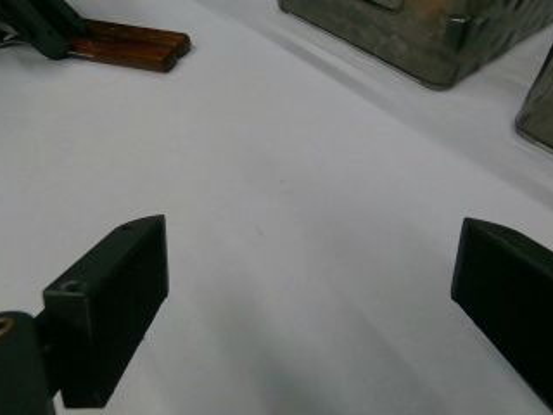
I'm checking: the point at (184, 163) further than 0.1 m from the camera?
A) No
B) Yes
B
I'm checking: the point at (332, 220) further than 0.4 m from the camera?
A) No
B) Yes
A
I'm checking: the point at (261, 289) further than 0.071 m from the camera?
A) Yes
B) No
A
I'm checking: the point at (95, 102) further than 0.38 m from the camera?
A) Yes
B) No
B
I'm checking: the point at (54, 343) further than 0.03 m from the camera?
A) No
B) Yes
B
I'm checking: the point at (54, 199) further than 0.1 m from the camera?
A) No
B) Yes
B
